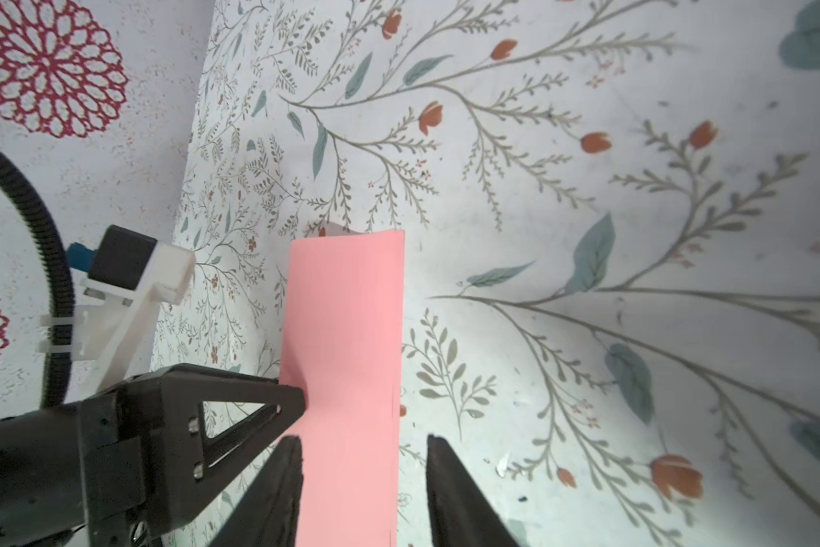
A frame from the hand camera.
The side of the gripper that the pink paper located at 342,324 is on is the left.
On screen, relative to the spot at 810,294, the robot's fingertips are lower.
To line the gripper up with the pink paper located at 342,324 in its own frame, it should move 0.011 metres to the left and 0.029 metres down.
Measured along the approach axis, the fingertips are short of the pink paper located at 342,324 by 0.103 metres.
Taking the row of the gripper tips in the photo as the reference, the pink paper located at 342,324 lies above it.
